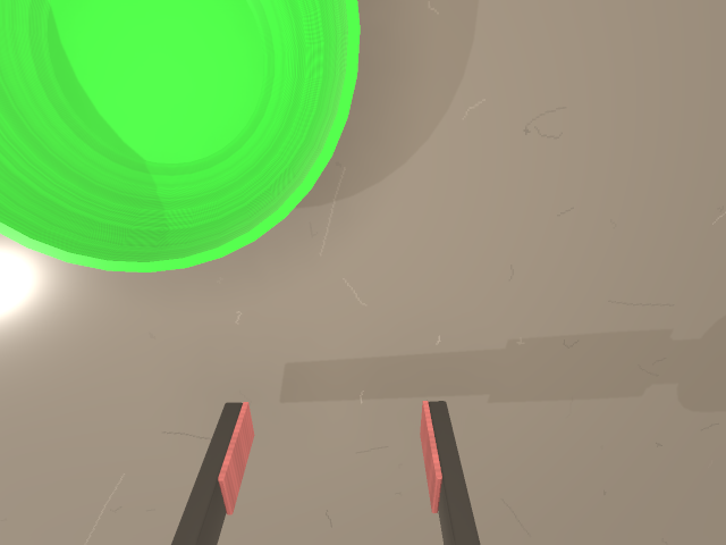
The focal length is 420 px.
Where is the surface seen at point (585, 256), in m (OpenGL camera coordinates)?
(0.088, 0.006, -0.166)

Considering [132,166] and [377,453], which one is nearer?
[132,166]

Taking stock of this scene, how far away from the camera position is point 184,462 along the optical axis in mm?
179

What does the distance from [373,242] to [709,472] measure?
19.8 cm

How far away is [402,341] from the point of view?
17.0 cm

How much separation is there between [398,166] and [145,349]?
119 millimetres

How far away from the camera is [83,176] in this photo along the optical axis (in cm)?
13.3

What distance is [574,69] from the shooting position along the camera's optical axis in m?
0.146

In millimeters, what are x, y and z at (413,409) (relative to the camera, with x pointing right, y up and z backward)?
(22, -58, -180)

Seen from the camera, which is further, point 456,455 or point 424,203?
point 424,203

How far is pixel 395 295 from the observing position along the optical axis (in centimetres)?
16.5

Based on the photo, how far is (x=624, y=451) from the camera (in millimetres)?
194

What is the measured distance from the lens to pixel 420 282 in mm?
164

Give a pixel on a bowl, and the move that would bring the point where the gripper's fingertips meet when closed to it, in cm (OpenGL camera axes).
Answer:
[166, 123], offset (-5.5, 10.2, 1.8)

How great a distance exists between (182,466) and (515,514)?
0.154 m

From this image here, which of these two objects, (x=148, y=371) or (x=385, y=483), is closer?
(x=148, y=371)

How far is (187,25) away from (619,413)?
0.226m

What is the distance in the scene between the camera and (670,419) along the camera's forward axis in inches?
7.51
